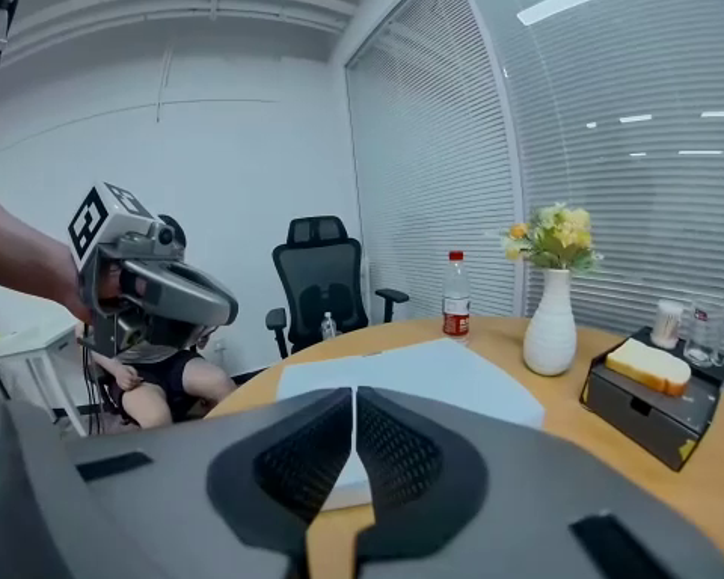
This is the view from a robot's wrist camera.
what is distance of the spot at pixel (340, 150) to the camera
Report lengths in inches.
61.5 inches.
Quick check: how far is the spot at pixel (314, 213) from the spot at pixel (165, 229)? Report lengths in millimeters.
1498 millimeters.
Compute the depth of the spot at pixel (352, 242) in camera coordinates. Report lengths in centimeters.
135.9 centimeters.
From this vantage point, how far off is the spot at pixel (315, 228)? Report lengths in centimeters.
128.6 centimeters.
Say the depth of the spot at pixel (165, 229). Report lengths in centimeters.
18.7 centimeters.
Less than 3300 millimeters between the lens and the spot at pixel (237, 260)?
Yes.
